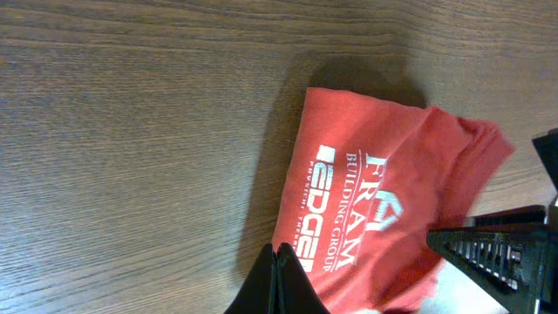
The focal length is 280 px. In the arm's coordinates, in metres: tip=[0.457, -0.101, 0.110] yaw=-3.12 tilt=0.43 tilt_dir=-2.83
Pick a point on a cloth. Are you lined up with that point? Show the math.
Cloth: pixel (394, 162)
Where the gripper would land: (210, 152)
Offset right in the picture ≈ 0.154 m
Offset up in the picture ≈ -0.022 m
Picture right, in the arm's axes = (cos(yaw), sin(yaw)) = (cos(-3.12), sin(-3.12)) = (-1.000, -0.022)
Picture up, in the arm's axes = (-sin(yaw), cos(yaw)) = (0.022, -1.000)
Move = offset right × picture right + offset up × picture up = 0.154 × (-1.000, -0.022) + (-0.022) × (0.022, -1.000) = (-0.154, 0.019) m
New position = tip + move = (0.457, -0.101) + (-0.154, 0.019) = (0.303, -0.082) m
Length of the move = √((-0.154)² + 0.019²) = 0.155 m
Lined up (within 0.02 m)? 0.155 ≥ 0.02, so no
